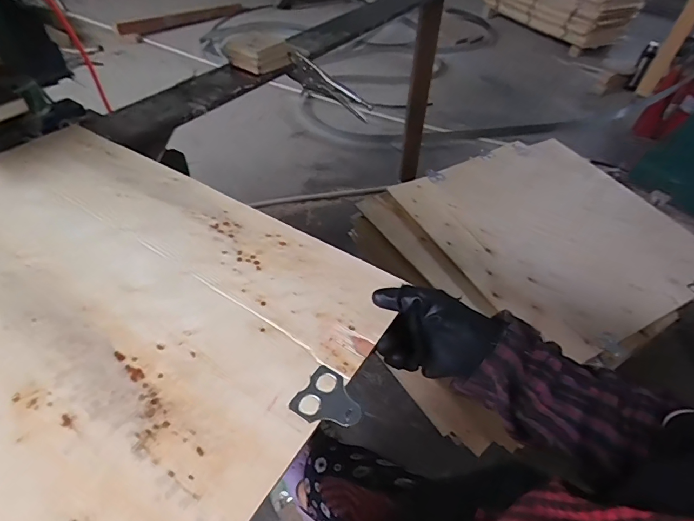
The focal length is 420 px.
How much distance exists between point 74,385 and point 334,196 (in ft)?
6.009

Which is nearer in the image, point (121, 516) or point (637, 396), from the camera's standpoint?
point (121, 516)

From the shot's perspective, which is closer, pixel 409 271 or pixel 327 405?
pixel 327 405

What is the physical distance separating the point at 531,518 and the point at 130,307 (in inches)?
15.08

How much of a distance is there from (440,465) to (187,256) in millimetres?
1076

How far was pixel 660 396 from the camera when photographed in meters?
0.388

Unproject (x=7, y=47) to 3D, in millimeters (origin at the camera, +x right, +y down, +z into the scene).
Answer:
(-674, -423, 833)

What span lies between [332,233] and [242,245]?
1.534 metres

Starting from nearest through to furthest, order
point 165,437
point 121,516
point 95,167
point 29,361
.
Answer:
point 121,516, point 165,437, point 29,361, point 95,167

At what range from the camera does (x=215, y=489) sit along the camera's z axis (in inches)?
11.88

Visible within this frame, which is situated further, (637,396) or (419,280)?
(419,280)

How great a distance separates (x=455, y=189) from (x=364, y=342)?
0.865 m

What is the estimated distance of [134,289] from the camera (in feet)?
1.396

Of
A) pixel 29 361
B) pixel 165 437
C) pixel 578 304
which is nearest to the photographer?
pixel 165 437

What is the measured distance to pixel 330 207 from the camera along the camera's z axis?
2.061 metres

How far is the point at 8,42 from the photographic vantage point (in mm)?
826

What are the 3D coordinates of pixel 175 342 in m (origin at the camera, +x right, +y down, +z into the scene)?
(-0.157, 0.076, 0.386)

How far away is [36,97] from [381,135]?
6.345 ft

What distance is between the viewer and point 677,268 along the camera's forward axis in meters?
0.967

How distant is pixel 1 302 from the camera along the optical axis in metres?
0.408

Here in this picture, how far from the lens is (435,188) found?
114.5cm

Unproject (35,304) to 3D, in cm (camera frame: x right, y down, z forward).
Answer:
(-30.5, 4.3, 41.0)

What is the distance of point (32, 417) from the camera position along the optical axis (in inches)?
13.11
